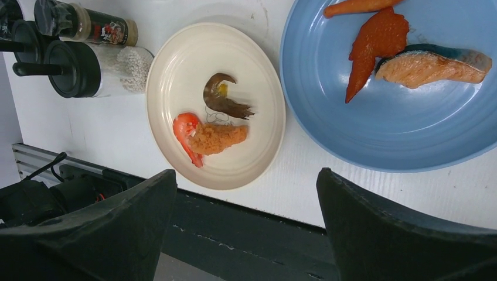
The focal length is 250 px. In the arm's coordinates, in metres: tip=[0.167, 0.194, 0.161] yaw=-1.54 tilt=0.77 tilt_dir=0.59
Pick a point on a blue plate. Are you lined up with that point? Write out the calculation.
Blue plate: pixel (402, 130)
Where the gripper would land if lowered vertically: (303, 134)
Offset right in the picture ≈ 0.086 m
Offset up in the picture ≈ 0.008 m
Picture right, in the arm's axes = (cos(yaw), sin(yaw)) = (cos(-1.54), sin(-1.54)) = (0.031, -1.000)
Picture up, in the arm's axes = (-sin(yaw), cos(yaw)) = (1.000, 0.031)
Move = offset right × picture right + offset up × picture up = 0.086 × (0.031, -1.000) + 0.008 × (1.000, 0.031) = (0.011, -0.086) m
Goal = tip + move = (0.167, 0.194) + (0.011, -0.086) = (0.178, 0.108) m
Distance to move = √(0.011² + (-0.086)²) = 0.087 m
Lined up (within 0.02 m)? 0.087 ≥ 0.02, so no
